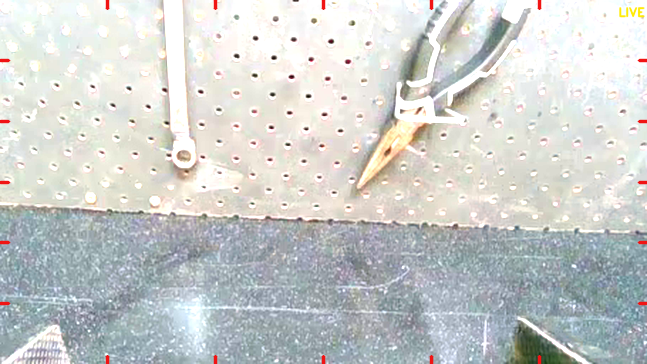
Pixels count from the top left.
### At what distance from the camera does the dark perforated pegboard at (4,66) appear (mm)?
306 mm

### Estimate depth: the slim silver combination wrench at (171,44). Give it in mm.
298 mm

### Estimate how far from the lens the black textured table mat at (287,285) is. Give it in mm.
318 mm

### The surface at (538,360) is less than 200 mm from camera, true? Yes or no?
yes

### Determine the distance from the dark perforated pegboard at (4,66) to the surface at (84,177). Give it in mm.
98 mm

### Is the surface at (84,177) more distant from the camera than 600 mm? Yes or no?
no

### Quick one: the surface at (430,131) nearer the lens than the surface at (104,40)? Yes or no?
no

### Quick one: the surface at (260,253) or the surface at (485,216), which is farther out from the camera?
the surface at (485,216)

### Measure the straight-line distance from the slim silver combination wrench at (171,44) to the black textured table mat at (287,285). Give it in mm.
181 mm

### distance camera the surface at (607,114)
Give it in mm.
362 mm

